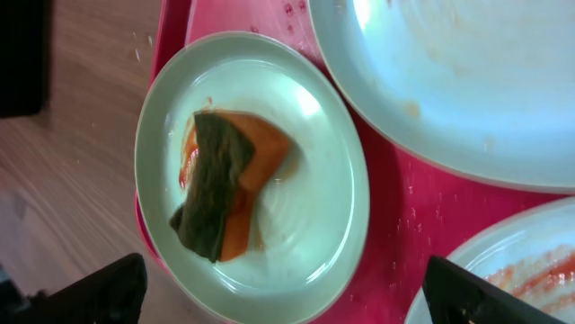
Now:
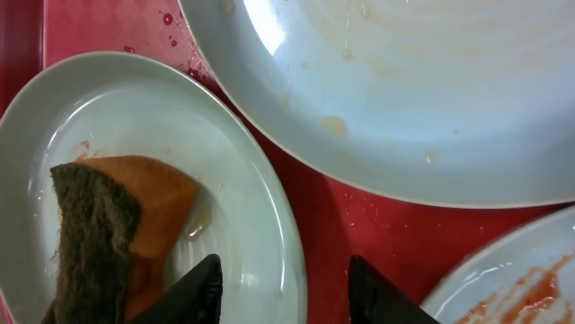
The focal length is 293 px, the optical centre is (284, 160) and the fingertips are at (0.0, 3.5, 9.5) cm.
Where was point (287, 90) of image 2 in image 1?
[377, 76]
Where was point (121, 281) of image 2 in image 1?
[227, 202]
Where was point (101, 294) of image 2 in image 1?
[213, 208]
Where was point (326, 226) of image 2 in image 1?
[389, 187]
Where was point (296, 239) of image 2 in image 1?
[364, 194]
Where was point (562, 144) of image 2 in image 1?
out of view
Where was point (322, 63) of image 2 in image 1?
[408, 57]
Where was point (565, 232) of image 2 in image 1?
out of view
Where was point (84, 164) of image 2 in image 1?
[216, 112]
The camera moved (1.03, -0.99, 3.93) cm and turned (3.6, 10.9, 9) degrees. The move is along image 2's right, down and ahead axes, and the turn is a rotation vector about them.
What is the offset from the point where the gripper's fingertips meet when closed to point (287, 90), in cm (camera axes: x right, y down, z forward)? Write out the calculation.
Match in image 1: (377, 76)
Lens distortion: small
With the camera's turn undone = (377, 76) rotated by (-3.6, -10.9, -9) degrees = (306, 90)
Disparity in x = 306 − 287 = 19 px
Pixels from centre = 306 − 284 = 22 px
Depth = (focal length × move right − pixels from centre × move ahead) / disparity = (293 × 1.03 − 22 × 3.93) / 19 = (301.79 − 86.46) / 19 = 215.33 / 19 = 11.3 cm
Right of the camera = (x − centre x) × depth / focal length = (287 − 284) × 11.3 / 293 = 0.1 cm
Down from the camera = (y − centre y) × depth / focal length = (90 − 160) × 11.3 / 293 = -2.7 cm
From the fingertips = (right, down, depth) − fingertips = (0.1, -2.7, 11.3) − (0.0, 3.5, 9.5) = (0.1, -6.2, 1.8) cm
Between the fingers? no
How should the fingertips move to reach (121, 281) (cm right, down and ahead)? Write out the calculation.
Match in image 1: (227, 202)
Lens distortion: small
With the camera's turn undone = (227, 202) rotated by (-3.6, -10.9, -9) degrees = (175, 237)
Disparity in x = 175 − 121 = 54 px
Pixels from centre = 175 − 284 = -109 px
Depth = (focal length × move right − pixels from centre × move ahead) / disparity = (293 × 1.03 − (-109) × 3.93) / 54 = (301.79 − (-428.37)) / 54 = 730.16 / 54 = 13.5 cm
Right of the camera = (x − centre x) × depth / focal length = (121 − 284) × 13.5 / 293 = -7.5 cm
Down from the camera = (y − centre y) × depth / focal length = (281 − 160) × 13.5 / 293 = 5.6 cm
From the fingertips = (right, down, depth) − fingertips = (-7.5, 5.6, 13.5) − (0.0, 3.5, 9.5) = (-7.5, 2.1, 4.0) cm
Between the fingers? no
